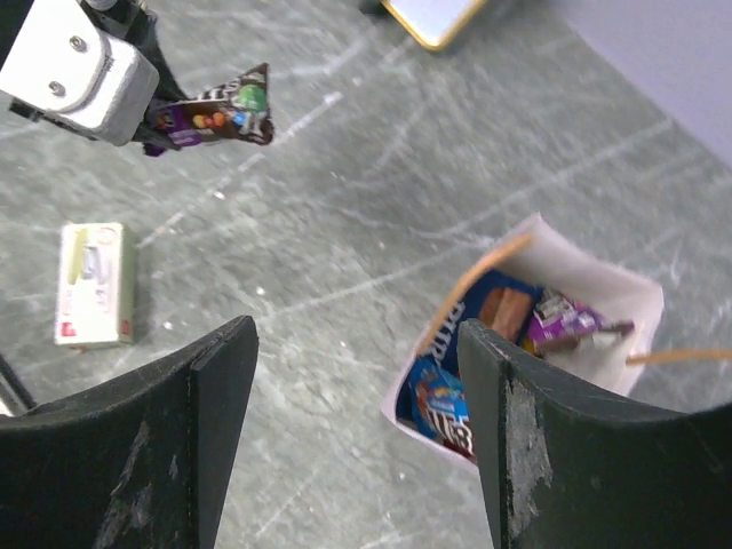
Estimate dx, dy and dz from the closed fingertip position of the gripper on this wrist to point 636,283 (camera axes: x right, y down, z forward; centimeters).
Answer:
(15.5, -1.0, 10.9)

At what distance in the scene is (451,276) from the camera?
1.518 ft

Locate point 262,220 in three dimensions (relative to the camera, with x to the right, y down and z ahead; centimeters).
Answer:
(-11.6, -5.3, 46.6)

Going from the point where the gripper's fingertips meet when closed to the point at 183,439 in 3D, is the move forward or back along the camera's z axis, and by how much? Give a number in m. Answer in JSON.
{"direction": "back", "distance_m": 0.057}

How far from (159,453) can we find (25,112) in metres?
0.28

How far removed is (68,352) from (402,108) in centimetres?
42.4

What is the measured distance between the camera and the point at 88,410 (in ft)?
0.24

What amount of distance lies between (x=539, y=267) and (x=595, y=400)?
9.18 inches

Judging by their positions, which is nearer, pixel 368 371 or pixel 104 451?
pixel 104 451

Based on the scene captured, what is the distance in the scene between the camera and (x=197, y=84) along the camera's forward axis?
0.50m

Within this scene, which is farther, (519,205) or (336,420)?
(519,205)

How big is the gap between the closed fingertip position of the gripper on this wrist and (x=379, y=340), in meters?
0.30

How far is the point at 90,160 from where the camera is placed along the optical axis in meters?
0.47

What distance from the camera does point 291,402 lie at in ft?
1.40

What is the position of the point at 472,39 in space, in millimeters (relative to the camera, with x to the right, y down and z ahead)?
(116, -274, 529)

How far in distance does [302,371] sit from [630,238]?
374 mm

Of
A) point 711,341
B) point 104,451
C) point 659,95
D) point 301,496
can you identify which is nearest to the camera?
point 104,451

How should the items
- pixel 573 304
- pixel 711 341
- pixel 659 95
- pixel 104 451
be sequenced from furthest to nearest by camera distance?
pixel 659 95 → pixel 711 341 → pixel 573 304 → pixel 104 451

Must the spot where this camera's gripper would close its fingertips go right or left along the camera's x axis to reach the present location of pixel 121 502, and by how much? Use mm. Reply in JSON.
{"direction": "left", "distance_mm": 37}

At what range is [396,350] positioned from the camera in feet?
1.45

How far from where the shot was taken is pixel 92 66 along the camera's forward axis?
0.18 metres

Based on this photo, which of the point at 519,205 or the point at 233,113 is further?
the point at 519,205

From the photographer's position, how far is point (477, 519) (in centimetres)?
41.2

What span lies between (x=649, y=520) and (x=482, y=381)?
2.60 inches

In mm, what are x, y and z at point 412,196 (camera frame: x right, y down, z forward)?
(40, -80, 480)

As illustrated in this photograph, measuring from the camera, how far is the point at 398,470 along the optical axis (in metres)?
0.42

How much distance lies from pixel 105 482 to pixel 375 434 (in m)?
0.38
